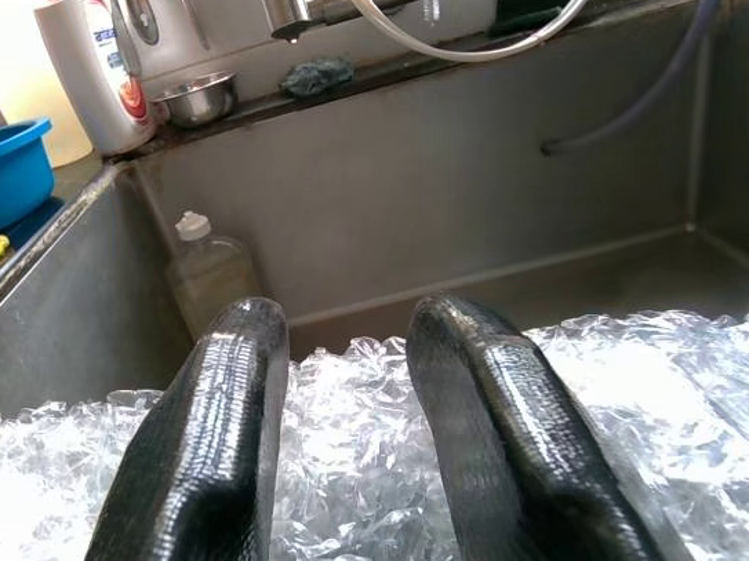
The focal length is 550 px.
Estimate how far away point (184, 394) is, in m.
0.066
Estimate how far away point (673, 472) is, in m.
0.088
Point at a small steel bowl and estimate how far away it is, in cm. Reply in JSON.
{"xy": [204, 99], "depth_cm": 49.7}
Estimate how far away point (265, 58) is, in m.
0.526
